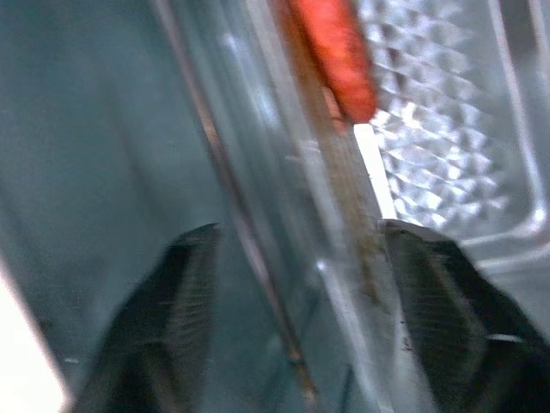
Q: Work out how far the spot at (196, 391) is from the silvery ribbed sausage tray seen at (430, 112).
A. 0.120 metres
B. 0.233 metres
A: B.
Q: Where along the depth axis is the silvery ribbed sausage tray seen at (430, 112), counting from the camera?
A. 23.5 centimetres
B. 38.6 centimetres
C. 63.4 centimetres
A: A.
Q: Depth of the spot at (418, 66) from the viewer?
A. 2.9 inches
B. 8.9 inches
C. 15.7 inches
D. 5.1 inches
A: B.
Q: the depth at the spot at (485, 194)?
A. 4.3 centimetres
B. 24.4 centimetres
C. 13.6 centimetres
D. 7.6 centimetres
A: B.
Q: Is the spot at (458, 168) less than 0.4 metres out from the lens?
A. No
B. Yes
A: B.
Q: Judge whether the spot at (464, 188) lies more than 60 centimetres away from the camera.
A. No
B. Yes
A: A.
